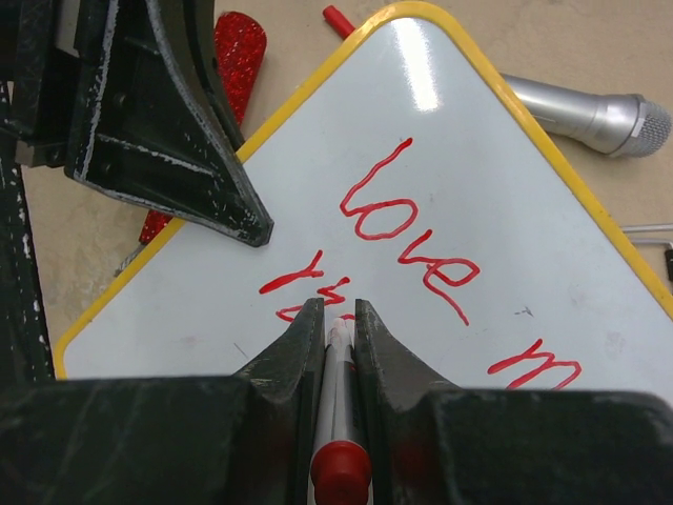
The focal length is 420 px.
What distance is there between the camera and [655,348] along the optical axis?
0.175 metres

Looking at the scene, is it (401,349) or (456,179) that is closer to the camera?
(401,349)

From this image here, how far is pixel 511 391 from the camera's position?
3.5 centimetres

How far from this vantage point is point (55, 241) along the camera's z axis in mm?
299

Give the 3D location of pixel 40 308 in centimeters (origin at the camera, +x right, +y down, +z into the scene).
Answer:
(-21.5, 3.5, 28.9)

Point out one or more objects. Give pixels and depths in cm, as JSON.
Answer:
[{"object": "red marker", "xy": [339, 420], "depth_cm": 8.5}]

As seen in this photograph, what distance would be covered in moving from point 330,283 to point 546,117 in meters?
0.244

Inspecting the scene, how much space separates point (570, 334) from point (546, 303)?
1.8 centimetres

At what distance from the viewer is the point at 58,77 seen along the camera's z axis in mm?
152

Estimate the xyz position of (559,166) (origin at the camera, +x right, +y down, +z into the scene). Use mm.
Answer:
(85, -36, 161)

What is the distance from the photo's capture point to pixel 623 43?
0.374 m

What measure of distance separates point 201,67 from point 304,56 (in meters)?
0.188

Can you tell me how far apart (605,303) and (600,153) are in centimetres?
23.6

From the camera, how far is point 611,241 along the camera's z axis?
0.166 metres

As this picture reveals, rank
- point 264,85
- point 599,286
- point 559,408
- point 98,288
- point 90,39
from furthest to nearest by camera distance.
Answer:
point 264,85 → point 98,288 → point 599,286 → point 90,39 → point 559,408

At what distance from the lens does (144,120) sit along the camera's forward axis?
170mm

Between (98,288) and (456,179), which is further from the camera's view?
(98,288)

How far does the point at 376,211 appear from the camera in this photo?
0.591ft
